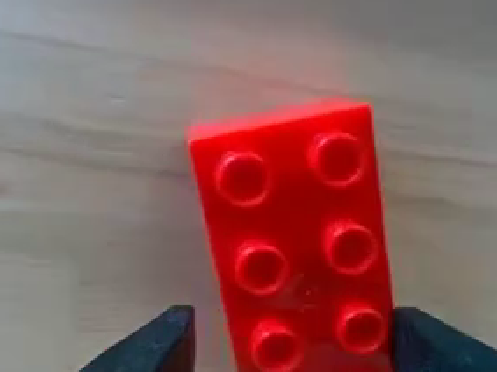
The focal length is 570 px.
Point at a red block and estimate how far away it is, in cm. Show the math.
Location: (285, 164)
Endpoints: (221, 288), (385, 258)
Span in the image = √((385 − 221)² + (288 − 258)²) = 167 px
True span ≈ 3.0 cm
Distance = focal length × true span / span in the image = 570 × 3.0 / 167 = 10.2 cm
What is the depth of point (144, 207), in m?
0.120
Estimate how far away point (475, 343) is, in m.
0.088
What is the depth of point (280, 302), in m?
0.105
